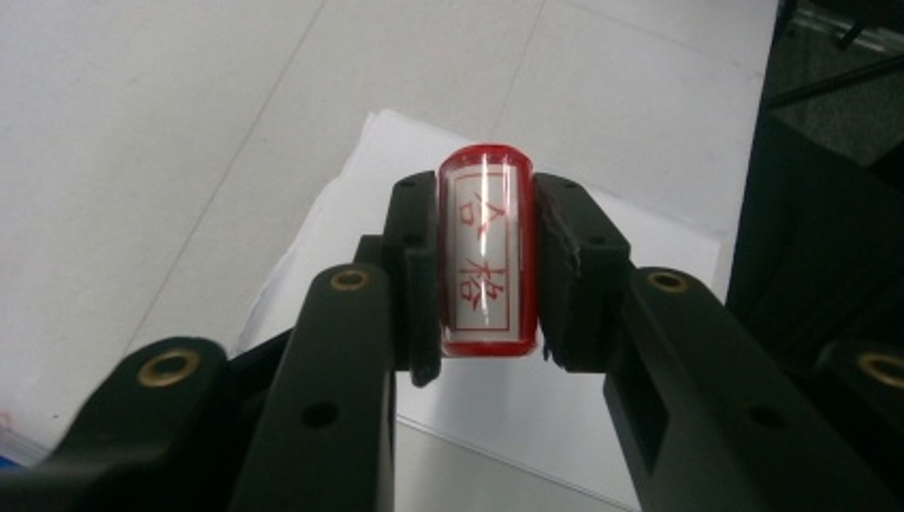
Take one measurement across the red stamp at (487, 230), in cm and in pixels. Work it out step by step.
Real size ≈ 4.8 cm
Endpoints: (487, 144), (487, 355)
Size in pixels = 355 - 144 = 211 px
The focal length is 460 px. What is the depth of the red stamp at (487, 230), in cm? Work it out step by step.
Depth = focal length * real size / size in pixels = 460 * 4.8 / 211 = 10.5 cm
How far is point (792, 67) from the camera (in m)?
1.044
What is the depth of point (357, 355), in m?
0.064
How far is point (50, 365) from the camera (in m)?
0.155
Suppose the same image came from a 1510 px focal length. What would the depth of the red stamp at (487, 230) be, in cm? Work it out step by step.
Depth = focal length * real size / size in pixels = 1510 * 4.8 / 211 = 34.4 cm
